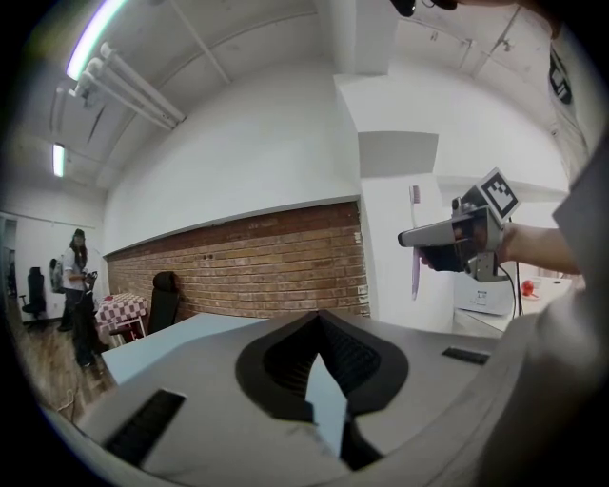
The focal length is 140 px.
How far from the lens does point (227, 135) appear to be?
2.714 ft

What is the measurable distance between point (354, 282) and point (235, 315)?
830 millimetres

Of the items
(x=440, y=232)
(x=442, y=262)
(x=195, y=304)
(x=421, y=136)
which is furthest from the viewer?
(x=195, y=304)

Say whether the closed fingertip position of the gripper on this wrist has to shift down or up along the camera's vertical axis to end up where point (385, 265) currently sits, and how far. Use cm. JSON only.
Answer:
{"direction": "down", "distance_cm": 5.3}

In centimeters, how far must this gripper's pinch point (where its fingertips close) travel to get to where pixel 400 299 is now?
63.5

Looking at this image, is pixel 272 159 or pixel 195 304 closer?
pixel 272 159

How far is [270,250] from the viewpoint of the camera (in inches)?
34.13

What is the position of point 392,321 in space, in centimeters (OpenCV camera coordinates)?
(37.8, 36.3, 55.4)

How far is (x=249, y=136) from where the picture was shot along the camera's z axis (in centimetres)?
79.3

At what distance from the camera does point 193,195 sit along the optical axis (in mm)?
836

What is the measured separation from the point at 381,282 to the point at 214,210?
1.006 metres

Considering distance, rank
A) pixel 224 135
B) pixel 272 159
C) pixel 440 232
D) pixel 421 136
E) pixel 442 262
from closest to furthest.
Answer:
1. pixel 440 232
2. pixel 442 262
3. pixel 421 136
4. pixel 272 159
5. pixel 224 135

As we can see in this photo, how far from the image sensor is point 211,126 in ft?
2.858

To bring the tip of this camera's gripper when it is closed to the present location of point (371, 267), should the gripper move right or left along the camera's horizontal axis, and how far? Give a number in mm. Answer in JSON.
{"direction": "right", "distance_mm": 292}

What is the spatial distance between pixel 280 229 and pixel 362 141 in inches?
25.03

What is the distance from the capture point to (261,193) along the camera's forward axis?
2.459 ft

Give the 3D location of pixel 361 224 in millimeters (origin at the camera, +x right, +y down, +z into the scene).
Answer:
(290, -95, 781)

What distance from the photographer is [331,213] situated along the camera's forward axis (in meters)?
0.824

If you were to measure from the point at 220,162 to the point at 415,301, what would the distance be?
4.583ft

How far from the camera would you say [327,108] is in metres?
0.732

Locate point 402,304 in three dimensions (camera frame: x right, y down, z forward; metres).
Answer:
(0.423, 0.288, 0.554)

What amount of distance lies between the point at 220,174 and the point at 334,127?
0.777 metres

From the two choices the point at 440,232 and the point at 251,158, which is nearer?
the point at 440,232

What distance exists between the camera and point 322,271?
811 mm

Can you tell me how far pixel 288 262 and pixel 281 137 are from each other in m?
0.774

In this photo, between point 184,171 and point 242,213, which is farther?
point 184,171

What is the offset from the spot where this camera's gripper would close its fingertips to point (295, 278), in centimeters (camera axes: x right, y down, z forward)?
(-9.2, 16.4, 72.2)
